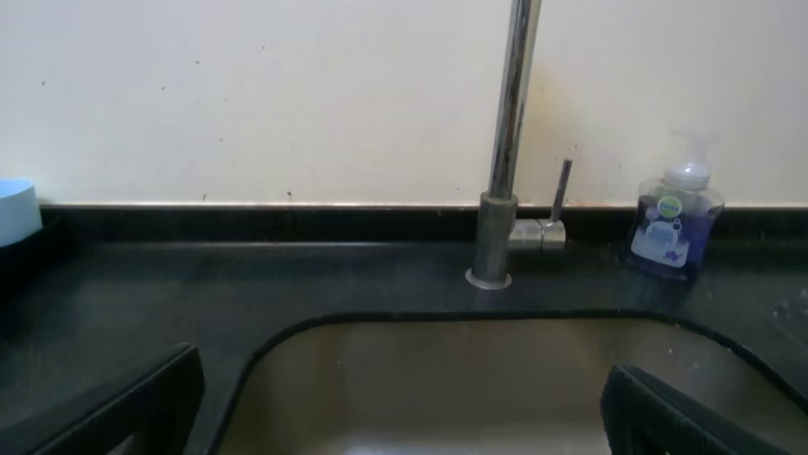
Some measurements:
Measured from the gripper fingertips, where does the soap bottle sit? Use mm and the camera axes x right, y down, z forward, and give x, y, z.
[289, -56, 328]
How many mm is the faucet from the camera along each axis? The axes are x right, y down, z forward; give signed x, y, z.
[103, 3, 407]
Could you estimate how far the side lever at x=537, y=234 is from the gripper's fingertips in each direction? Please give signed x, y, z in mm, where the axes are x right, y down, z forward.
[138, -28, 322]
